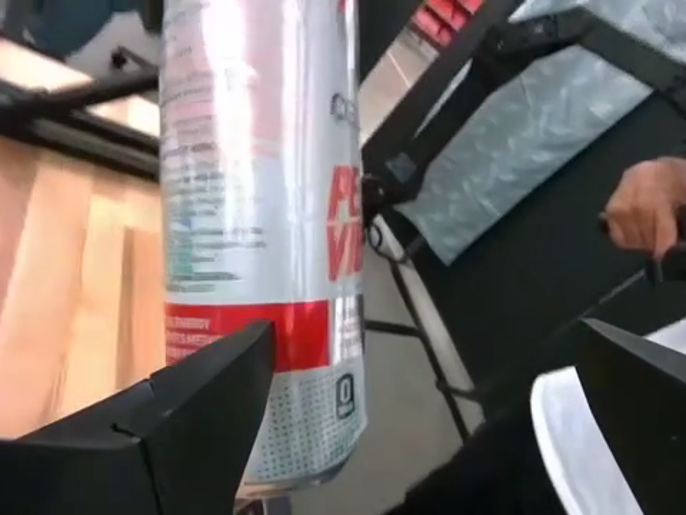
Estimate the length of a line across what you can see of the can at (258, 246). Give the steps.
Real span ≈ 5.6 cm
Opposite edges: (165, 249), (360, 244)
Apparent span = √((360 - 165)² + (249 - 244)²) = 195 px
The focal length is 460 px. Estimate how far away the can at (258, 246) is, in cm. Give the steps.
Depth = focal length × real span / apparent span = 460 × 5.6 / 195 = 13.2 cm
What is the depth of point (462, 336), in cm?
227.6
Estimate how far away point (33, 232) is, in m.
0.45
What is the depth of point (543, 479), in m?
0.73
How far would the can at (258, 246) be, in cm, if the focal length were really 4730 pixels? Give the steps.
Depth = focal length × real span / apparent span = 4730 × 5.6 / 195 = 135.8 cm
